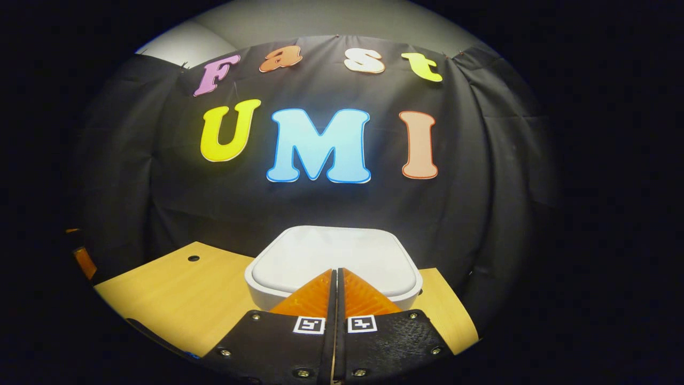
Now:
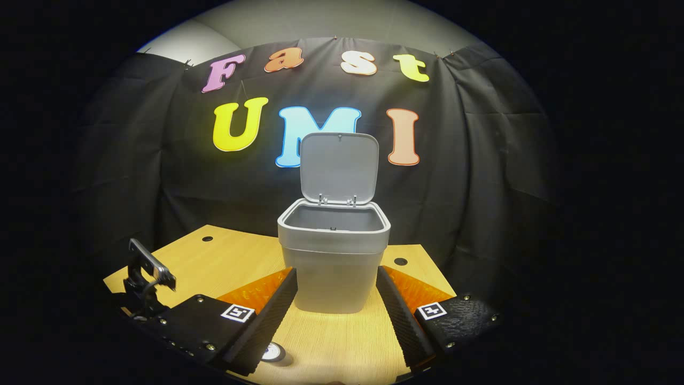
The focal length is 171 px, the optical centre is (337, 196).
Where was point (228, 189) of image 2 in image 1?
[217, 205]
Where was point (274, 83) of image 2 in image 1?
[269, 83]
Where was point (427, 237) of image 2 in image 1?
[444, 259]
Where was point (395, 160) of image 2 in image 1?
[410, 172]
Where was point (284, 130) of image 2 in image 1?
[277, 137]
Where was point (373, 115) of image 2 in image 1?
[384, 118]
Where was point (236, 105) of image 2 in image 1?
[226, 108]
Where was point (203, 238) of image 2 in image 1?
[189, 258]
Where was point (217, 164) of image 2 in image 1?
[205, 175]
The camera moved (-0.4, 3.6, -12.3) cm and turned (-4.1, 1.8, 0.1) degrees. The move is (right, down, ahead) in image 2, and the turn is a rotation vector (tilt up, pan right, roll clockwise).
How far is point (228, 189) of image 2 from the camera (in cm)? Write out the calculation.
In image 1: (217, 205)
Lens distortion: too large to triangulate
Estimated depth ≈ 68.1 cm
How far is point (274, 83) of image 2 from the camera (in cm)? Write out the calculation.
In image 1: (269, 83)
Lens distortion: too large to triangulate
Estimated depth ≈ 59.5 cm
